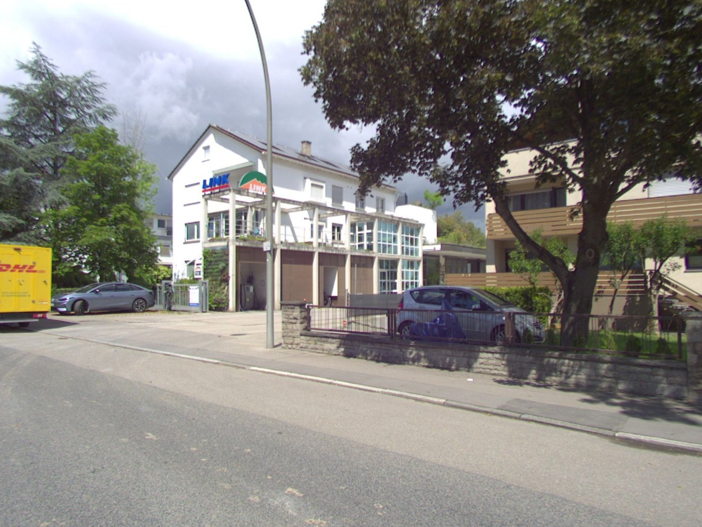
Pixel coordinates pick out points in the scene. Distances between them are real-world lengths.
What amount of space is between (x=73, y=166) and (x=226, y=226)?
8.61 m

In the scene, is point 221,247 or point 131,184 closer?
point 221,247

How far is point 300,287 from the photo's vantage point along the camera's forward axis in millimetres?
30035

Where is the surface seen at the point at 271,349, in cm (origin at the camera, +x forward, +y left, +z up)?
(1133, 187, -195)

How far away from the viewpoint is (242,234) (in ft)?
102

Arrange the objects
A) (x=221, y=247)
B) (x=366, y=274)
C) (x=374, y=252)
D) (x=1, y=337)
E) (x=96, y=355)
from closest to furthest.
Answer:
(x=96, y=355) → (x=1, y=337) → (x=221, y=247) → (x=366, y=274) → (x=374, y=252)

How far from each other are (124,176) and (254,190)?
7208 millimetres

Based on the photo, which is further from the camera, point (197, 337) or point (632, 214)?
point (632, 214)

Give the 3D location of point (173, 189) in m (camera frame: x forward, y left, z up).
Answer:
(37.08, 13.72, 5.55)

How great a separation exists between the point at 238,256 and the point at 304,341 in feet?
62.5

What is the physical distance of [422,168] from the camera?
11462 mm

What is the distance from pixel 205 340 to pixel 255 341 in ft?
4.81

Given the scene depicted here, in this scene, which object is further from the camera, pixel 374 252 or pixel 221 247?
pixel 374 252

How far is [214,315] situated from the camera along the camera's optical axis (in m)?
24.9

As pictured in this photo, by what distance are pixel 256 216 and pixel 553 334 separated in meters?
24.6

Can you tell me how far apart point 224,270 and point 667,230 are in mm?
19412

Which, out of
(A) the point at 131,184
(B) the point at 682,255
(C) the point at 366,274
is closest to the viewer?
(B) the point at 682,255

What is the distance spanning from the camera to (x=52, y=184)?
1047 inches

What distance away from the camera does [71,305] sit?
21.7m

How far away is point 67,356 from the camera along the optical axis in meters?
10.4

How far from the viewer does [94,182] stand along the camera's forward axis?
26129mm

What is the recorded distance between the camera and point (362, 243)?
39707mm

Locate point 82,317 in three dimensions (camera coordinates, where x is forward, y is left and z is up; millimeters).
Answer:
(22511, 12752, -2504)
